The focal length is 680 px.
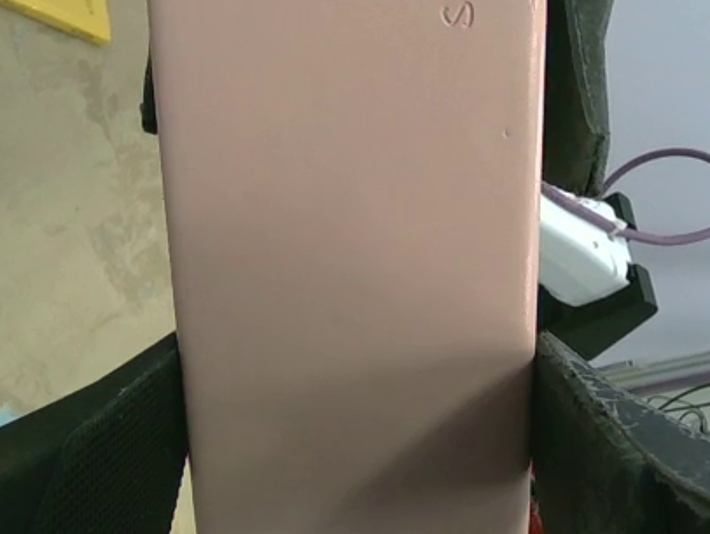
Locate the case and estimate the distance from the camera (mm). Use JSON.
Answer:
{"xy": [352, 228], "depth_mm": 125}

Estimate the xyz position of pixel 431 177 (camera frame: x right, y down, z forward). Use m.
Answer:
(0.014, -0.016, 0.122)

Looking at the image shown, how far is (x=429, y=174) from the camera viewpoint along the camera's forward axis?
12.2cm

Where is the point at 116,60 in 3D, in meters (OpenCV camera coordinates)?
(-0.222, -0.193, 0.640)

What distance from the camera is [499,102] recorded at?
4.71 inches

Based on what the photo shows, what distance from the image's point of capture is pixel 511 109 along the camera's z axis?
12.0 centimetres

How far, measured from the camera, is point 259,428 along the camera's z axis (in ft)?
0.438

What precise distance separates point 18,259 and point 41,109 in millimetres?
130

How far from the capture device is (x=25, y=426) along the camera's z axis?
0.095 metres

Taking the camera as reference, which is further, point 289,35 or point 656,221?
point 656,221

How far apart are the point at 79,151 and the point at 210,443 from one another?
502 millimetres

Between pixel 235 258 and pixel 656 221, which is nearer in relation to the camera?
pixel 235 258

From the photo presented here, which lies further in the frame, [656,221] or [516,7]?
[656,221]

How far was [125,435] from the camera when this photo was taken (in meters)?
0.104

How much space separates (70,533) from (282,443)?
52 millimetres

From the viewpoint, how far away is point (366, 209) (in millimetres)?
124

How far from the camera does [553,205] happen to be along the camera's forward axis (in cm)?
42.7

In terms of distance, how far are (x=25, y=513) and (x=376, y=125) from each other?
0.255 feet
